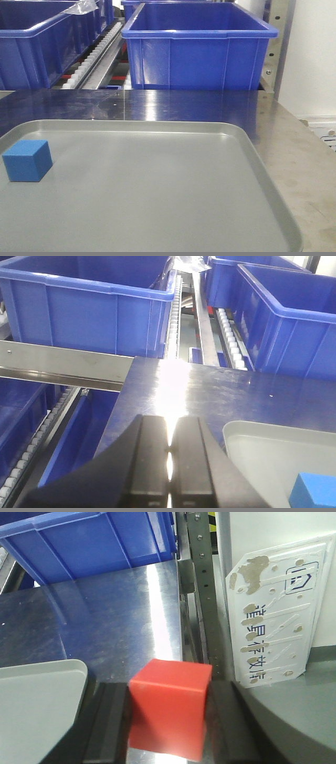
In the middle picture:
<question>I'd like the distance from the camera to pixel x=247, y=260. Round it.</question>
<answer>Roughly 41 inches.</answer>
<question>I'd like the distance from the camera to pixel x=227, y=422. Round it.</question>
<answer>Roughly 16 inches.</answer>
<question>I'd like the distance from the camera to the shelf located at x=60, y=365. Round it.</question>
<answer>Roughly 24 inches.</answer>
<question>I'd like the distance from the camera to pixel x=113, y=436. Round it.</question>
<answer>Roughly 13 inches.</answer>
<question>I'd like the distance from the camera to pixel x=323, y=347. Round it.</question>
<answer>Roughly 21 inches.</answer>
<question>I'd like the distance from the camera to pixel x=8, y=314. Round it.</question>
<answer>Roughly 21 inches.</answer>
